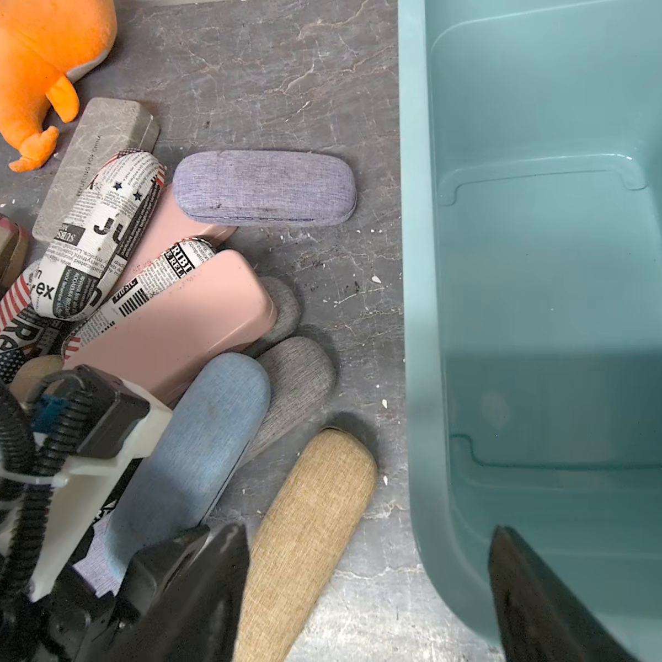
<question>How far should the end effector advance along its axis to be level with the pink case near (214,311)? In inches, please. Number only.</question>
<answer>7.8</answer>
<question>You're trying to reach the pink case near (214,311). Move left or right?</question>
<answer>left</answer>
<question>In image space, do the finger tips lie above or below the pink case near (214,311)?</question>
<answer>below</answer>
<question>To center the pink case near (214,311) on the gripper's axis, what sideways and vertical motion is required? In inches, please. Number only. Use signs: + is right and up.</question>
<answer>-4.9, -1.0</answer>
